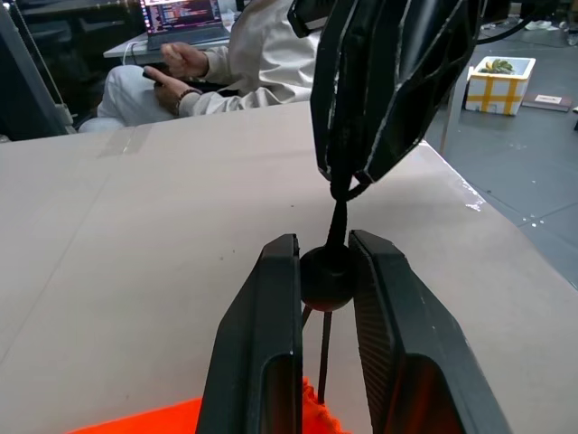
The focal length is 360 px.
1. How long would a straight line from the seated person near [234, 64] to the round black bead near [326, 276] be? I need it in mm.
855 mm
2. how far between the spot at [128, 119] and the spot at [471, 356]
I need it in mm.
998 mm
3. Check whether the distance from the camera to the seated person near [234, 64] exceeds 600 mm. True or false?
True
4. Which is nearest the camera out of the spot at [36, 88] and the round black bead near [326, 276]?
The round black bead near [326, 276]
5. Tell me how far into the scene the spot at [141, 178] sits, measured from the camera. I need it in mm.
412 mm
